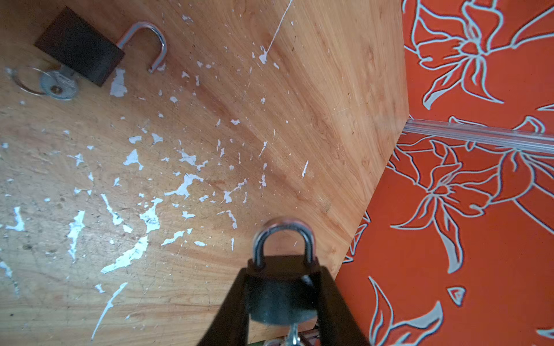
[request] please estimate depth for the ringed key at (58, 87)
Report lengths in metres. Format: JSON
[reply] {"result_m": 0.123}
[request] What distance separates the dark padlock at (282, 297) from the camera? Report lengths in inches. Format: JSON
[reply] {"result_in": 3.3}
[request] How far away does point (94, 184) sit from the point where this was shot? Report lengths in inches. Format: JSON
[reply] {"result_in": 5.9}
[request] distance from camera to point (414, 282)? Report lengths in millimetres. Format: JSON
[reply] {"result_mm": 538}
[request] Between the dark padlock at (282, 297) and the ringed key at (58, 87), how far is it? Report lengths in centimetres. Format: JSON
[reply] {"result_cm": 17.8}
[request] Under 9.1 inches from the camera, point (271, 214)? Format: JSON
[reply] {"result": false}
